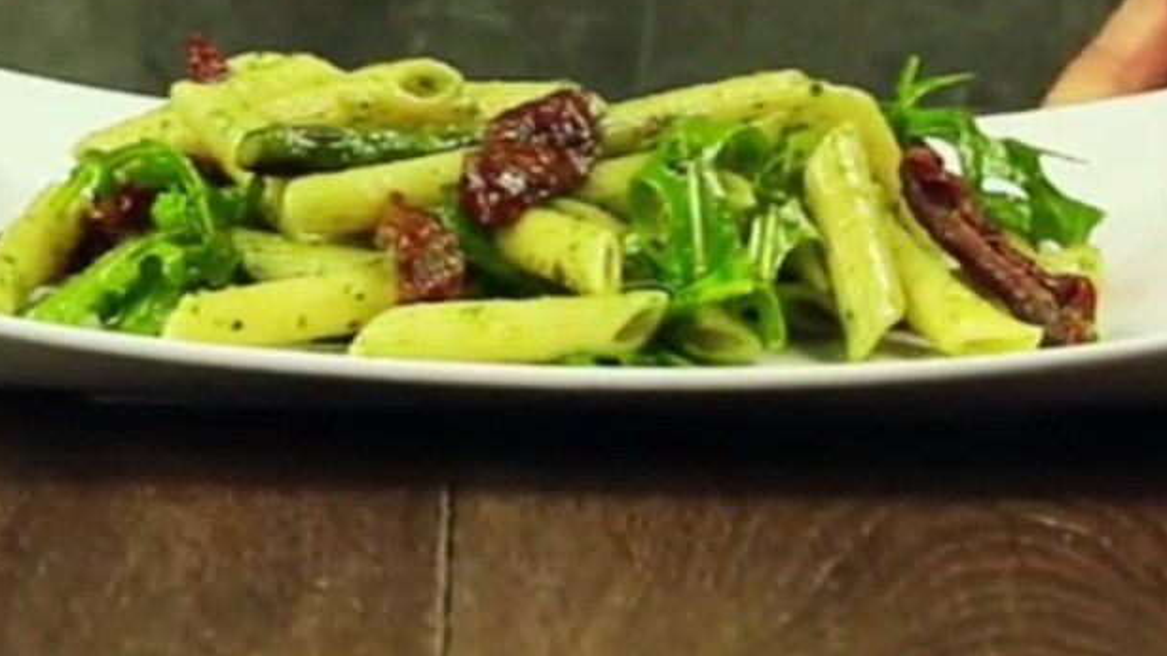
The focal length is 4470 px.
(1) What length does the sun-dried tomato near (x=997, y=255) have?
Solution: 1.7 inches
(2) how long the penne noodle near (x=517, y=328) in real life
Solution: 1.9 inches
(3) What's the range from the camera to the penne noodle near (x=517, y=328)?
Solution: 27.8 inches
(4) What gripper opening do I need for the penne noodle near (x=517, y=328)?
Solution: 0.4 inches
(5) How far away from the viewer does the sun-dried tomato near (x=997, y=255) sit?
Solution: 29.3 inches
